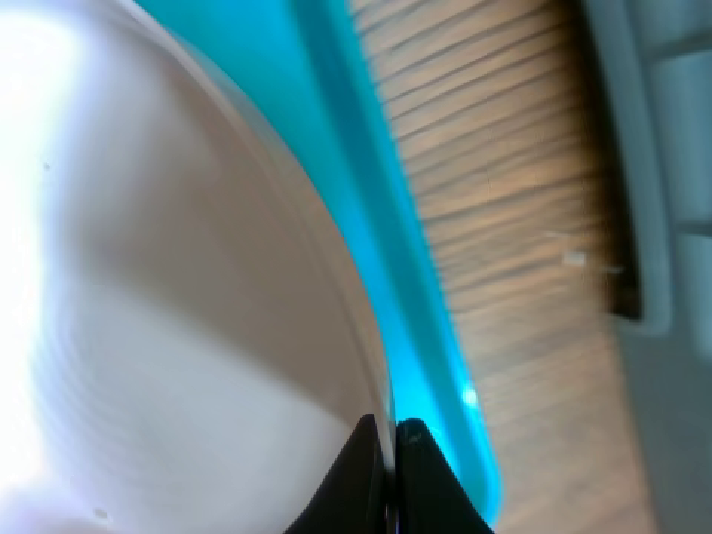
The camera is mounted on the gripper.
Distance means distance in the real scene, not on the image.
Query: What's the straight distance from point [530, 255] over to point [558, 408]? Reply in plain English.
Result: The segment joining point [530, 255] and point [558, 408] has a length of 3.1in.
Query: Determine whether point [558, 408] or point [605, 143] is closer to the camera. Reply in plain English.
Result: Weighing point [558, 408] against point [605, 143] for camera distance, the nearer is point [605, 143].
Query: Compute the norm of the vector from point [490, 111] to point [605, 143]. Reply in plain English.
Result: Between point [490, 111] and point [605, 143], the distance is 2.0in.
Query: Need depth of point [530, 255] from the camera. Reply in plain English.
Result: Point [530, 255] lies at roughly 7.6in from the camera.
